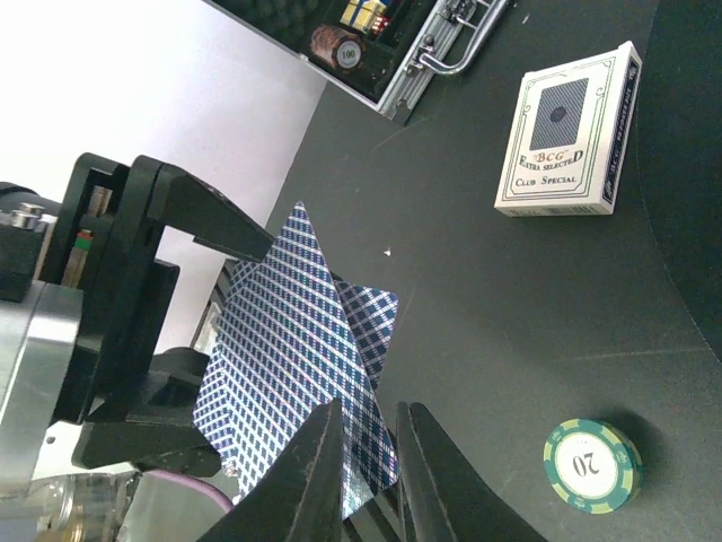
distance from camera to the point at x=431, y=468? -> About 6.3 centimeters.
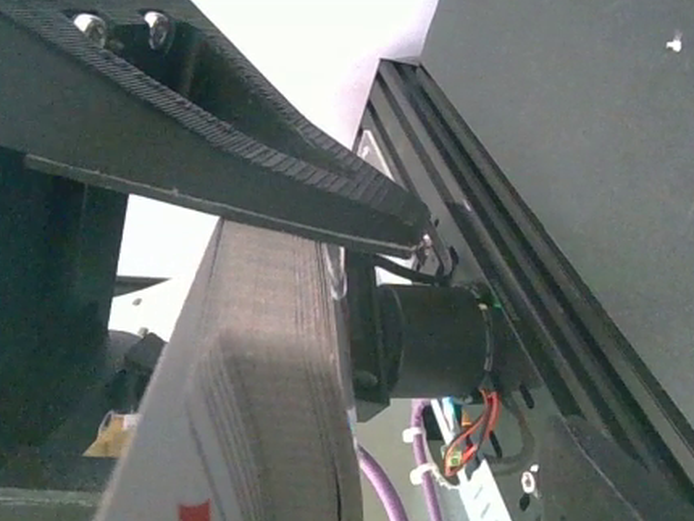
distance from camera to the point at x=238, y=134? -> About 9.9 centimeters.
